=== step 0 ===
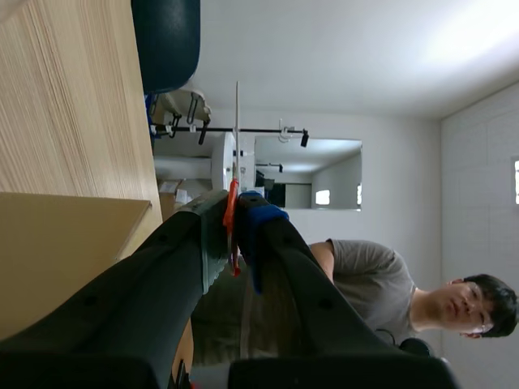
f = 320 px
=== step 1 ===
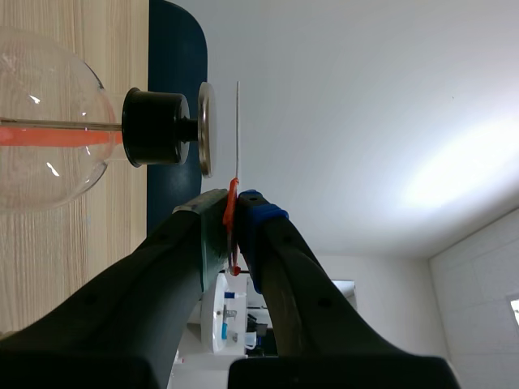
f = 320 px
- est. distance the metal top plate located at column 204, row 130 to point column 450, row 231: 2.385 m
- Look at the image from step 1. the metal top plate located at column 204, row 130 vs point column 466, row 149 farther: Point column 466, row 149
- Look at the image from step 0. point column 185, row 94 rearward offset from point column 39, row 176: 1.762 m
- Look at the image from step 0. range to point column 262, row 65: 1.783 m
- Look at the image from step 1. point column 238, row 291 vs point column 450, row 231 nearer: Point column 450, row 231
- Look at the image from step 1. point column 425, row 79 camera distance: 1.078 m
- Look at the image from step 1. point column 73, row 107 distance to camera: 0.139 m
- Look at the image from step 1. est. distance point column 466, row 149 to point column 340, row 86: 0.707 m
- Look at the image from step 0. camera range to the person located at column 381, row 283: 0.949 m
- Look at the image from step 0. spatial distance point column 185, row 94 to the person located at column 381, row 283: 1.633 m
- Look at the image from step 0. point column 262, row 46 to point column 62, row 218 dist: 1.597 m
